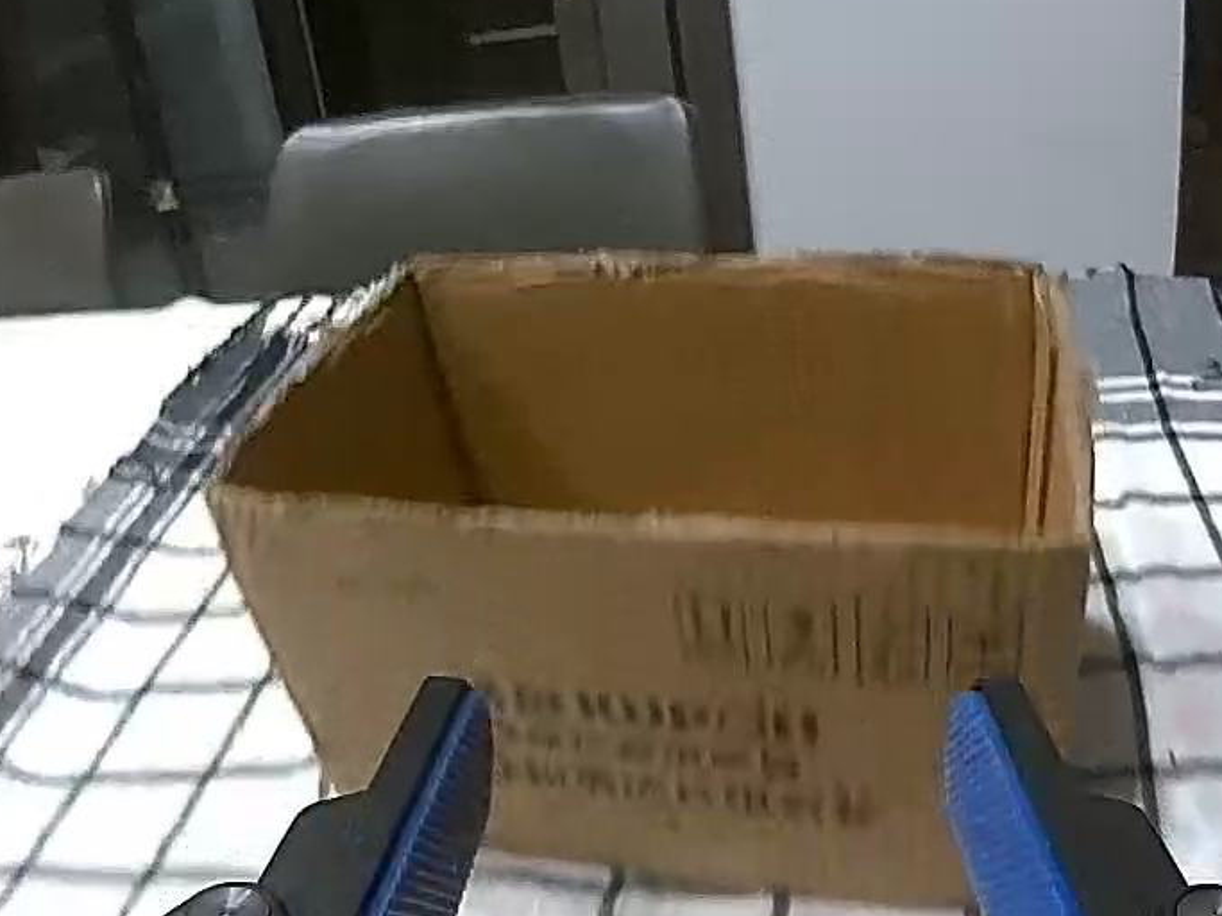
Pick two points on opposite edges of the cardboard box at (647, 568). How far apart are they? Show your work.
True size ≈ 20.0 cm
Opposite edges: (631, 869), (664, 258)
Apparent size = √((664 − 631)² + (869 − 258)²) = 612 px
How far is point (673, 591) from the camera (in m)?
0.25
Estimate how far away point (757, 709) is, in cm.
26.9
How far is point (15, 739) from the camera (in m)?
0.40
